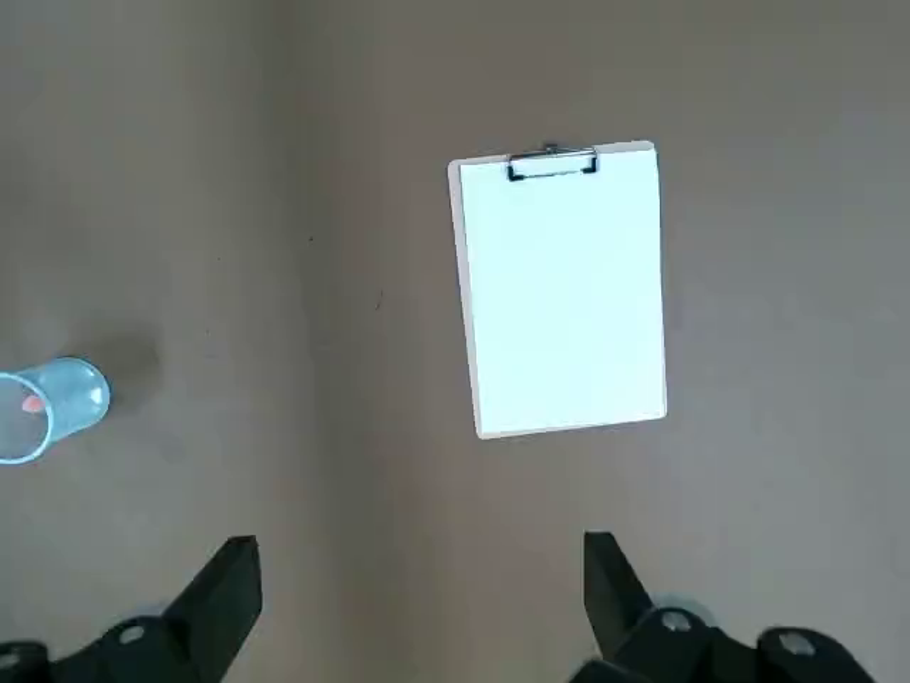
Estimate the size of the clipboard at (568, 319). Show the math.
Physical size ≈ 31.1 cm
Edge pixels: (550, 146), (580, 427)
Size in the image = √((580 − 550)² + (427 − 146)²) = 283 px
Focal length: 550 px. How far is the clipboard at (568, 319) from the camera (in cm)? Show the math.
Depth = focal length × physical size / size in the image = 550 × 31.1 / 283 = 60.4 cm
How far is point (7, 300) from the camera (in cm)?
59.3
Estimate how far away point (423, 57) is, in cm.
56.6
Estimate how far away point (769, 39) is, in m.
0.572
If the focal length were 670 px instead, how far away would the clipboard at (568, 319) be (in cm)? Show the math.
Depth = focal length × physical size / size in the image = 670 × 31.1 / 283 = 73.6 cm
